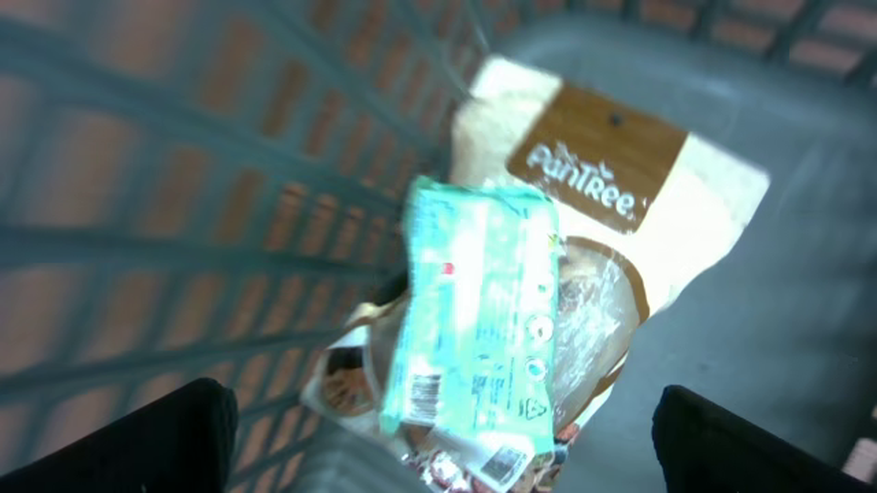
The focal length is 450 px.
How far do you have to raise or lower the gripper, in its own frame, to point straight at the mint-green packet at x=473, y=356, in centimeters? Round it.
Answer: The gripper's vertical error to the mint-green packet at x=473, y=356, expressed in its own frame, is 6 centimeters down.
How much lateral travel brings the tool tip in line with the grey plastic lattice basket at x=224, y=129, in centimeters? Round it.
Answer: To line the gripper up with the grey plastic lattice basket at x=224, y=129, it needs to move 6 centimeters left.
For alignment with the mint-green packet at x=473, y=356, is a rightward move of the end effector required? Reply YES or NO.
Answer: YES
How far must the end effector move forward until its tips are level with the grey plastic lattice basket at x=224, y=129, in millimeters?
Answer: Counting only the direction the gripper points, the grey plastic lattice basket at x=224, y=129 is ahead of the jaw tips by 52 millimeters.
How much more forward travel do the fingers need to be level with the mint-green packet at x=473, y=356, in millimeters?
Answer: Measured along the approach axis, the fingertips are short of the mint-green packet at x=473, y=356 by 83 millimeters.
